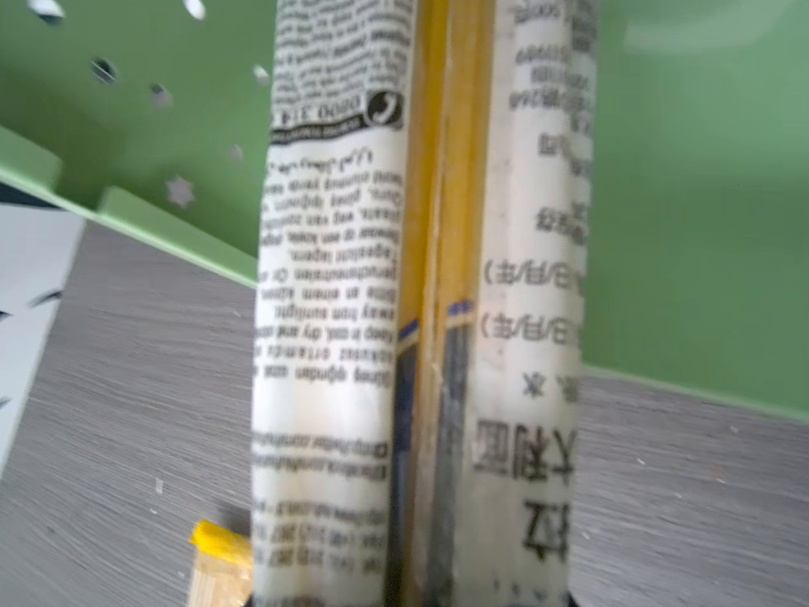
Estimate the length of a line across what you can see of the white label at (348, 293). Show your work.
Physical span ≈ 2.4 cm
Edge pixels: (258, 288), (397, 296)
Span in the image = sqrt((397 - 258)^2 + (296 - 288)^2) = 139 px
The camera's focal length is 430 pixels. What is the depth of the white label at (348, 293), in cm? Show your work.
Depth = focal length * physical span / span in the image = 430 * 2.4 / 139 = 7.4 cm
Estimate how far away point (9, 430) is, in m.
0.518
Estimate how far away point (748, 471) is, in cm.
20.1
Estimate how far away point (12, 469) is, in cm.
44.9
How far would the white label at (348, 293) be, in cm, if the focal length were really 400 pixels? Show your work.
Depth = focal length * physical span / span in the image = 400 * 2.4 / 139 = 6.9 cm
